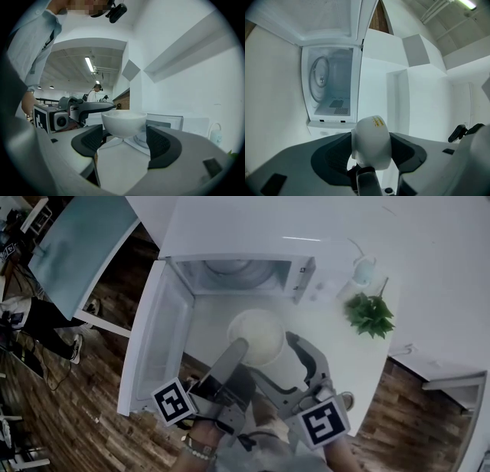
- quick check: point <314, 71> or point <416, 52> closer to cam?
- Going with point <314, 71>.
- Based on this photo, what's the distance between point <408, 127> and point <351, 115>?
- Estimated: 52.7 cm.
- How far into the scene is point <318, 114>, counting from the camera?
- I'd estimate 27.0 cm.
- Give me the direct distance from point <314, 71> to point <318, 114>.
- 19.2 cm
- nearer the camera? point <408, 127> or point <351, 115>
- Point <351, 115> sits closer.
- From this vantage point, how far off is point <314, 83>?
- Around 26.8 cm.
